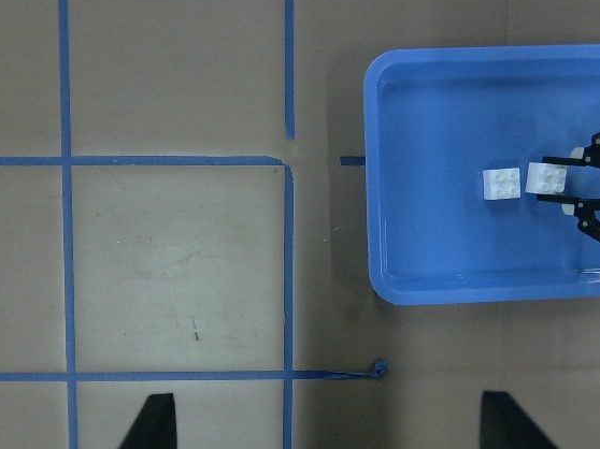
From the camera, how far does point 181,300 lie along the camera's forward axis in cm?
55.1

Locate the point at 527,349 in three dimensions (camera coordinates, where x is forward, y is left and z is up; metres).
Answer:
(0.569, -0.258, -0.142)

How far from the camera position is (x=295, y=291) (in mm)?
554

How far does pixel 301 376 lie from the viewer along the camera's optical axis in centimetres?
56.2

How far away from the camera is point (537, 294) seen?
20.84 inches

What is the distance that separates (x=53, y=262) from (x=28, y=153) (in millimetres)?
122

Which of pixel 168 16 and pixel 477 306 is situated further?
pixel 477 306

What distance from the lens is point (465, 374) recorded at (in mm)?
568

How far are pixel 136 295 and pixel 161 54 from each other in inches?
10.43

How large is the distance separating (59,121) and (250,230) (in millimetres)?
236

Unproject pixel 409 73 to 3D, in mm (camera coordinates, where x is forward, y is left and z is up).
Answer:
(530, -116, 161)

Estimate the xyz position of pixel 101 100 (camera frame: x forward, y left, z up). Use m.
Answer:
(0.531, 0.214, 0.134)

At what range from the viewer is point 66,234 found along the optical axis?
540 mm

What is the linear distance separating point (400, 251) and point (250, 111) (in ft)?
0.74

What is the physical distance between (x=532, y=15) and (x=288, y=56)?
269 mm

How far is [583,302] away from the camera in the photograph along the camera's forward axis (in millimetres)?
567

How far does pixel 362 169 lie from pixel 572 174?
233 mm

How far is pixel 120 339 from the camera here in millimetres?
552

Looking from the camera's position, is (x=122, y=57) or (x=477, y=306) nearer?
(x=122, y=57)

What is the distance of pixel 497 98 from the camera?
1.783 ft
